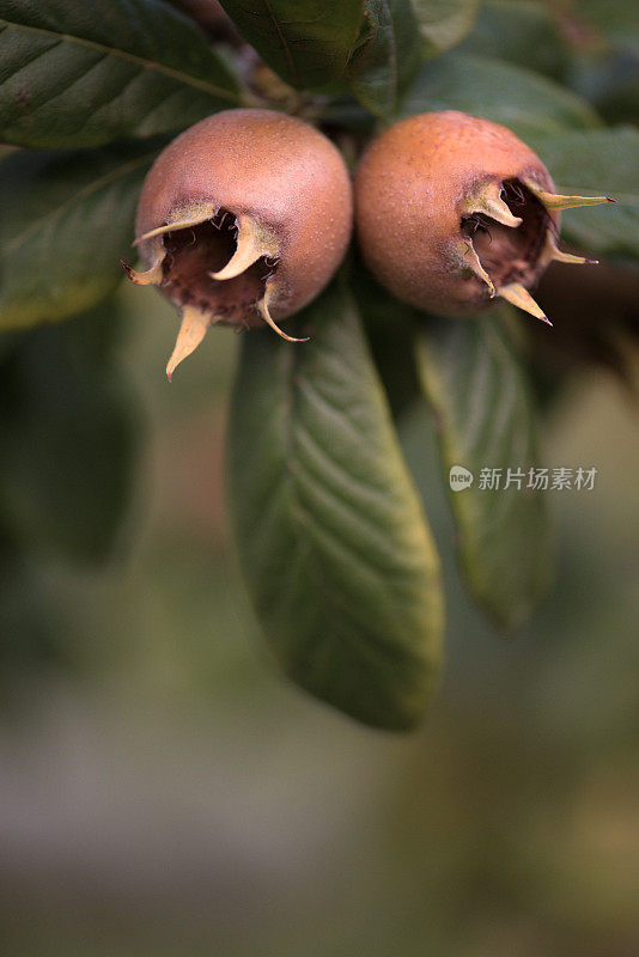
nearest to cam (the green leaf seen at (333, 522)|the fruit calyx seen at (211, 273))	fruit calyx
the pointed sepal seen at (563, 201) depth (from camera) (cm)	19.7
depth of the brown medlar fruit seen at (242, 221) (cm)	19.5
